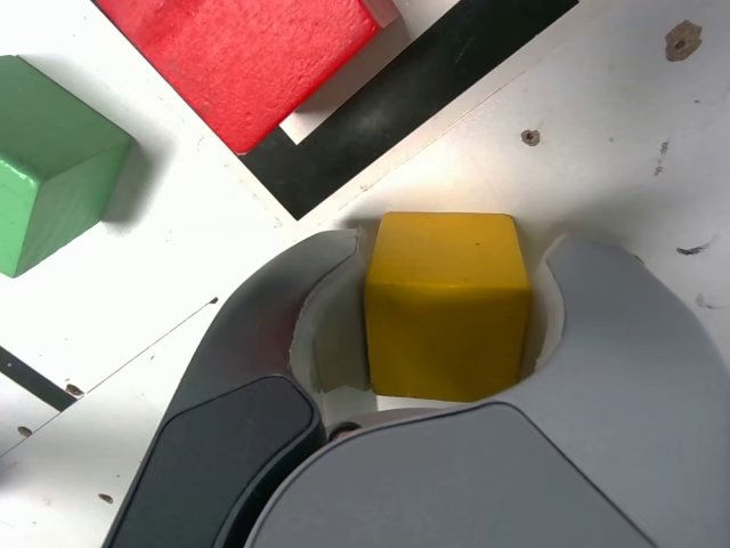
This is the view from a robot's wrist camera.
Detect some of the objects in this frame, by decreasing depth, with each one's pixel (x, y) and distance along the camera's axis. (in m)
- green cube: [62, 161]; 0.119 m
- red block: [243, 66]; 0.086 m

